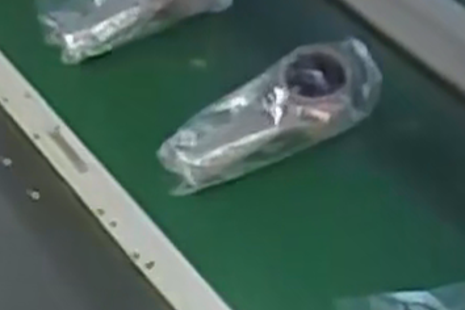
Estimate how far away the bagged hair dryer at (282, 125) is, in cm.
81.0
